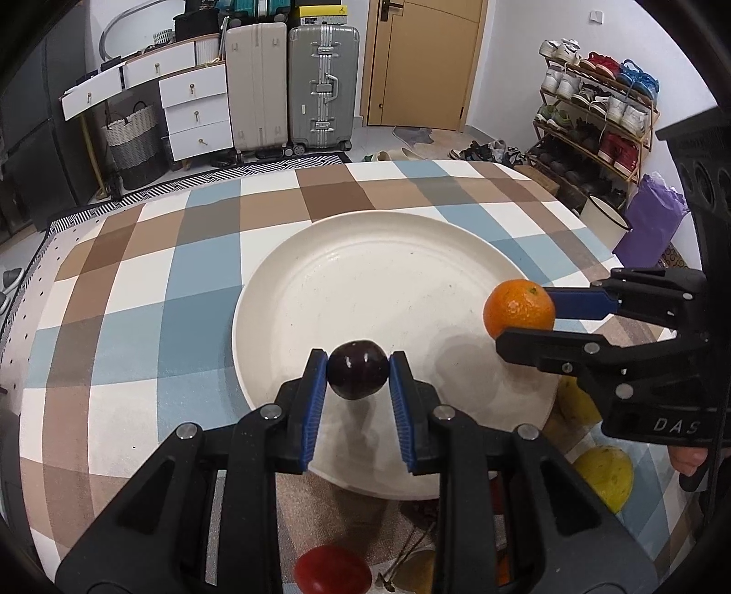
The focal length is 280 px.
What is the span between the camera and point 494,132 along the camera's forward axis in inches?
83.69

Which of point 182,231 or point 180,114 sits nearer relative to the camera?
point 182,231

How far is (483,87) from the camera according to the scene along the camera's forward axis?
2.070 metres

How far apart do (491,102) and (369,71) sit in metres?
1.203

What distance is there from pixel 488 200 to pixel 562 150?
5.135 feet

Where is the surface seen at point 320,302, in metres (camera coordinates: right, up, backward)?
(-0.025, -0.010, -0.188)

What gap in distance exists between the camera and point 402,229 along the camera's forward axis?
225mm

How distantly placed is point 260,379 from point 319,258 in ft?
0.335

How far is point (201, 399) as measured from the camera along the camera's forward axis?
5.45 inches

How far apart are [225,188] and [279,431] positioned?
0.980 ft

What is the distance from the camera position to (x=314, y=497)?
111 millimetres

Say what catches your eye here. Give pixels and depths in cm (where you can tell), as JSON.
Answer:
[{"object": "small brown fruit", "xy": [418, 567]}, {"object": "orange", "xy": [519, 309], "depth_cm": 11.9}, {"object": "red tomato", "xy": [331, 569]}, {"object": "dark plum", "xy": [359, 369], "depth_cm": 11.5}, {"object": "large white plate", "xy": [366, 274], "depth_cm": 20.7}]

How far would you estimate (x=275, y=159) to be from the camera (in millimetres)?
1471

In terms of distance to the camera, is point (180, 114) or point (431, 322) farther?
point (180, 114)

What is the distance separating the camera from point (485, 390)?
0.150 metres

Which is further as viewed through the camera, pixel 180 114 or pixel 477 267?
pixel 180 114

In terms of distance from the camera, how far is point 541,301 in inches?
4.60

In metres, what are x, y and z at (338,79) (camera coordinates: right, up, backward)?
(-0.104, 1.143, -1.244)
